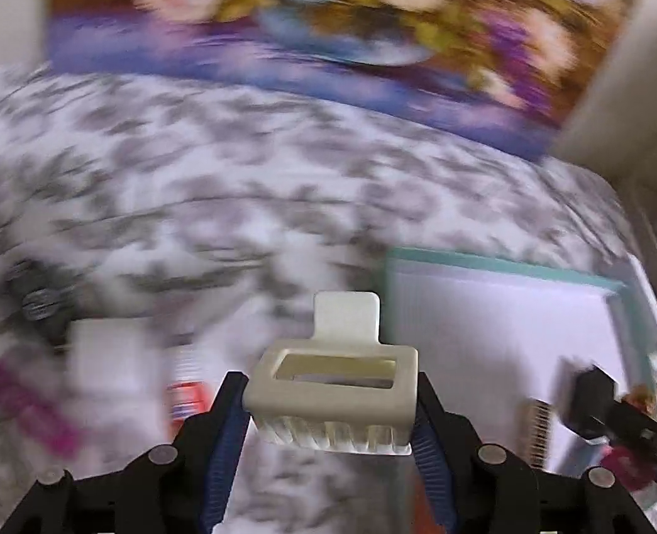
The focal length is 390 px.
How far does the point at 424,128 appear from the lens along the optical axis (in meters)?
0.388

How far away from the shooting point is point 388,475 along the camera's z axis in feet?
0.686

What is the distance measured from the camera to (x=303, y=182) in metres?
0.303

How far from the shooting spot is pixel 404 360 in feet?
0.377

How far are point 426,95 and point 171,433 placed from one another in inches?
14.68

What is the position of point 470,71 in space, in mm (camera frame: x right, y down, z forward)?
(144, -200, 338)

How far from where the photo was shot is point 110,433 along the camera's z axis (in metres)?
0.179

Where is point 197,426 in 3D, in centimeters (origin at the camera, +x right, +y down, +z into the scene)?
(-3.2, 3.9, 8.5)

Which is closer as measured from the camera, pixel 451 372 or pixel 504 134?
pixel 451 372

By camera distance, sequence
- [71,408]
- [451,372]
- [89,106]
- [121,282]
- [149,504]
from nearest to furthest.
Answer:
[149,504], [71,408], [121,282], [451,372], [89,106]

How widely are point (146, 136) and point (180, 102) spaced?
0.179 ft

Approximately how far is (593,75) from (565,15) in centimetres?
8.5

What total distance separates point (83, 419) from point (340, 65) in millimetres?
359

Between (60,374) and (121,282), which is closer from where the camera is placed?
(60,374)

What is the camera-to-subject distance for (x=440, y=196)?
0.338 meters

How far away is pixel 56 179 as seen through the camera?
0.809ft

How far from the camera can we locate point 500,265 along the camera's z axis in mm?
283

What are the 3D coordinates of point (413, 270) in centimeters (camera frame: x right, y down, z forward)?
(6.2, 0.2, 27.6)

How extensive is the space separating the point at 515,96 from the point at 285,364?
38.9cm

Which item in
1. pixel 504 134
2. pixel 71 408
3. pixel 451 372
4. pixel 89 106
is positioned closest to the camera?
pixel 71 408

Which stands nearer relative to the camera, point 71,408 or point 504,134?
point 71,408

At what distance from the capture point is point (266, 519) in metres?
0.179

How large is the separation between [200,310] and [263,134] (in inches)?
6.72
